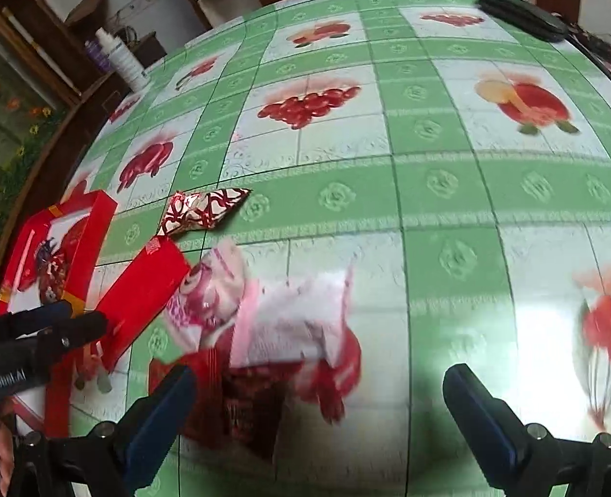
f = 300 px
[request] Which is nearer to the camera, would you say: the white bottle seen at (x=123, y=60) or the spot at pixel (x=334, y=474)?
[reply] Should be the spot at pixel (x=334, y=474).
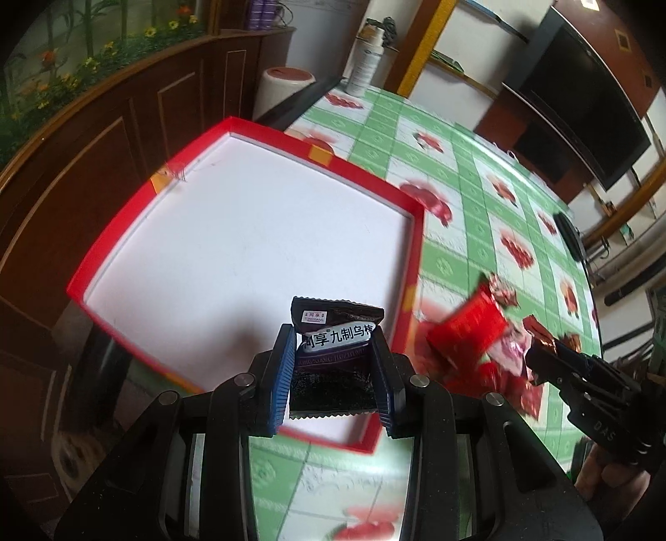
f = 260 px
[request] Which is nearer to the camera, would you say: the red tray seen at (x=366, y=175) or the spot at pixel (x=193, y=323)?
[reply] Should be the spot at pixel (x=193, y=323).
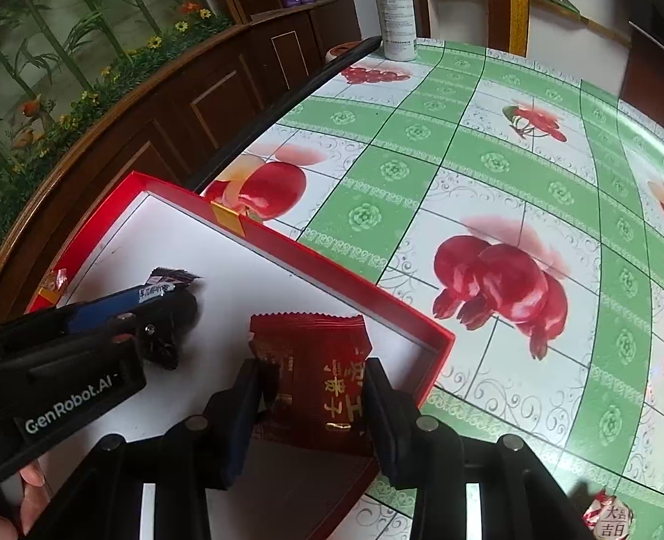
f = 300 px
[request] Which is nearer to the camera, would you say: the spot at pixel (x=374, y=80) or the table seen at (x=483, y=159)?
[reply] Should be the table seen at (x=483, y=159).
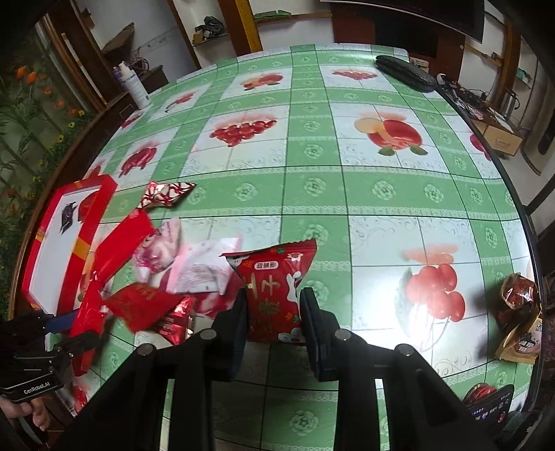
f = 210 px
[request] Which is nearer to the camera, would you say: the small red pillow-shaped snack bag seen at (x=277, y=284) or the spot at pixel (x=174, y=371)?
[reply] Should be the spot at pixel (x=174, y=371).
